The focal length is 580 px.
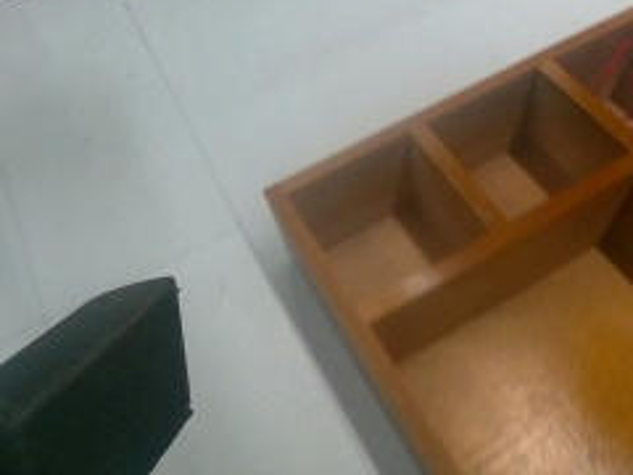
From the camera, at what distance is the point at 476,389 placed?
0.211 metres

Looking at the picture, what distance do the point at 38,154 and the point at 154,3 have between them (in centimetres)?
12.4

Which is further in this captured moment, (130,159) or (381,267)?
(130,159)

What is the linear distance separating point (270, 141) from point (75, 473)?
0.807 feet

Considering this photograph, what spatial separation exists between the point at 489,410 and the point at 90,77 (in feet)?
0.931

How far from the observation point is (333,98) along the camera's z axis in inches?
12.28

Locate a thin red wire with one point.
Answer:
[629, 83]

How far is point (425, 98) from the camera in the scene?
0.990 ft

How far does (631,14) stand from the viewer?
0.774 feet

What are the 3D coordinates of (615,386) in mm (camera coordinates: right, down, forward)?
(114, 57, 201)

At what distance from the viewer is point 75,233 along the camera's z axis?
291 millimetres

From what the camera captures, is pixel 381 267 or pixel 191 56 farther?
pixel 191 56

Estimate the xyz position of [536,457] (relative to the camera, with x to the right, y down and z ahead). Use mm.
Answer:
(79, 79, 193)

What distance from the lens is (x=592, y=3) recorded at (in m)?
0.322

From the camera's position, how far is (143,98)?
1.099ft

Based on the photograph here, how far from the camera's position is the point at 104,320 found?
0.082 meters

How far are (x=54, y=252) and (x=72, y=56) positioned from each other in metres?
0.136

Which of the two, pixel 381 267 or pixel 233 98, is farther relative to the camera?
pixel 233 98
